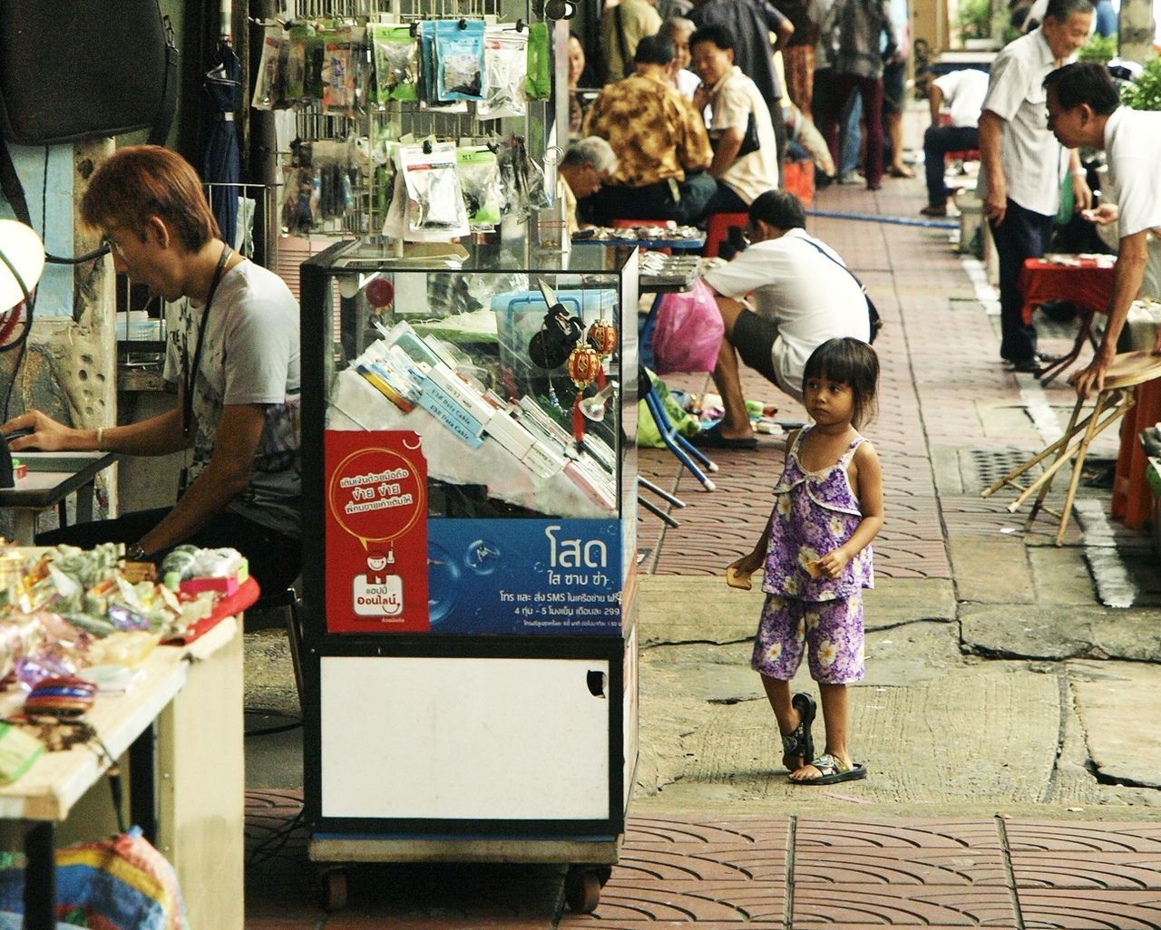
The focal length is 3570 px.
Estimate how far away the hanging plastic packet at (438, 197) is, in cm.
1171.1
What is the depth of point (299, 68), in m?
11.789
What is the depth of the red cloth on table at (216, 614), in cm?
678.1
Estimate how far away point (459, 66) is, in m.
11.617
